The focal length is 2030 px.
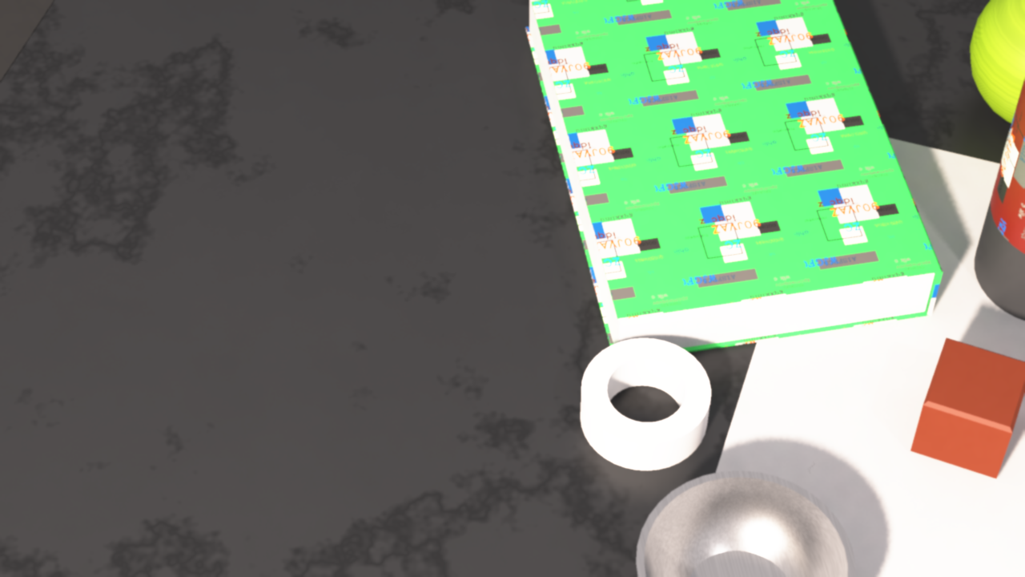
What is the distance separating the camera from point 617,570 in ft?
2.597

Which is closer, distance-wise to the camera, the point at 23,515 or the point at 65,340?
the point at 23,515

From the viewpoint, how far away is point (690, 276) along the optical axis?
84.2 centimetres

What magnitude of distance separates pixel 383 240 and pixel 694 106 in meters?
0.151

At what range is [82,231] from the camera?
899mm

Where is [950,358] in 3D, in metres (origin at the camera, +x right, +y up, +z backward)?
(0.175, -0.028, -0.810)

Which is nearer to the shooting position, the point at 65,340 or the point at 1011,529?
the point at 1011,529

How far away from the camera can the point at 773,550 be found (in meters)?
0.789

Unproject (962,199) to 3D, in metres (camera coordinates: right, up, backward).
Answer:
(0.202, 0.040, -0.908)

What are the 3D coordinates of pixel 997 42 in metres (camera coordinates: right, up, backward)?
(0.215, 0.109, -0.897)

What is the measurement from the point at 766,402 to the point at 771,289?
4.7 centimetres

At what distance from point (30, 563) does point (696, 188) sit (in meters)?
0.317

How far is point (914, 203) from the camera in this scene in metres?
0.868

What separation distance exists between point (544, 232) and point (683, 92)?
89 millimetres

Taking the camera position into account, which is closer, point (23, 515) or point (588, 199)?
point (23, 515)

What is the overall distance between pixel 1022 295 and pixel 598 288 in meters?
0.179

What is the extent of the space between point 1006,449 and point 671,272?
15.3 centimetres

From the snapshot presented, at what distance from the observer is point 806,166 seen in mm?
879

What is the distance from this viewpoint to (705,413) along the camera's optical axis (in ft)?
2.672

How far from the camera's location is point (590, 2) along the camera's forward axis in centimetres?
94.3

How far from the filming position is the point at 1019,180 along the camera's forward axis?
2.676ft
